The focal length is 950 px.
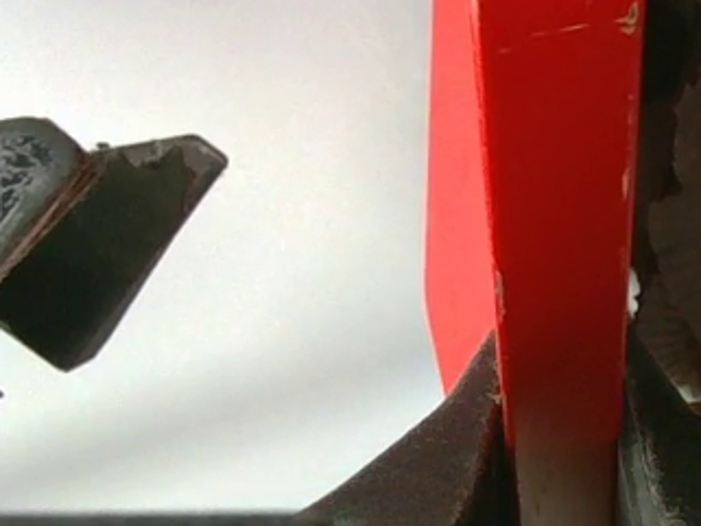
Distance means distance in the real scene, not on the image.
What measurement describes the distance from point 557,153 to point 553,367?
25mm

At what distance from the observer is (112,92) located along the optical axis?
55.1 cm

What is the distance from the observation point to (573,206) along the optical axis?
7.9 cm

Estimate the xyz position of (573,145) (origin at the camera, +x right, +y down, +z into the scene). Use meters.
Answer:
(0.018, -0.010, 0.075)

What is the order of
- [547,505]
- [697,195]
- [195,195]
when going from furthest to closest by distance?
[195,195]
[697,195]
[547,505]

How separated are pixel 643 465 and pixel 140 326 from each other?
57.5 cm

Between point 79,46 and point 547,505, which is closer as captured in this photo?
point 547,505

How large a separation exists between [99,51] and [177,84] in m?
0.042

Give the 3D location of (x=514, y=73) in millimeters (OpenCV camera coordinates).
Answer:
(13, -15, 72)

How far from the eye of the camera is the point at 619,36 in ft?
0.226

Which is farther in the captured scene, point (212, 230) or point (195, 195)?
point (212, 230)

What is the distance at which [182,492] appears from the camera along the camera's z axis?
0.731 m

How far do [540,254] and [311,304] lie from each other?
1.878ft

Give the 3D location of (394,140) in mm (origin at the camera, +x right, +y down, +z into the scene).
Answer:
(29, -75, 589)

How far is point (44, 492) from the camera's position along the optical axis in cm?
70.8

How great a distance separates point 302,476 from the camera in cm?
74.4

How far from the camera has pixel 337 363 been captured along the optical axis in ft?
2.252

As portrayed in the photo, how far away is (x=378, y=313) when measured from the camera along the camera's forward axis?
665 millimetres

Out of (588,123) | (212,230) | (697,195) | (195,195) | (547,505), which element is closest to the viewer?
(588,123)

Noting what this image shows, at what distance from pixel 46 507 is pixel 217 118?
1.097 ft

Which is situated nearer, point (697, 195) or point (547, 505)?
point (547, 505)

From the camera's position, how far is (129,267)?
0.945 feet

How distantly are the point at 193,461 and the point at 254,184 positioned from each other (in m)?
0.230
